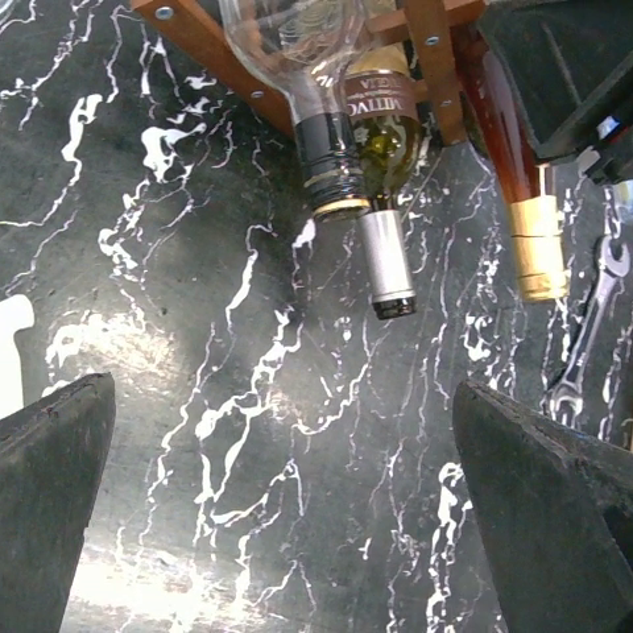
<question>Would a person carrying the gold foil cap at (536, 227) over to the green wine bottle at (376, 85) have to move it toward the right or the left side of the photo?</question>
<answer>left</answer>
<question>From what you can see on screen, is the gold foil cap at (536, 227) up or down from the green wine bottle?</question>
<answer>down</answer>
